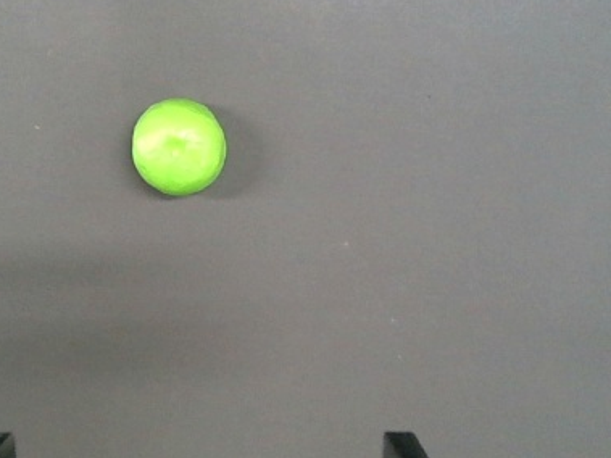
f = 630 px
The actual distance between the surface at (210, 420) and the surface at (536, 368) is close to thirty-two centimetres.
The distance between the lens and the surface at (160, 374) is fifty-nine centimetres.
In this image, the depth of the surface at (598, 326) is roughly sixty-three centimetres.
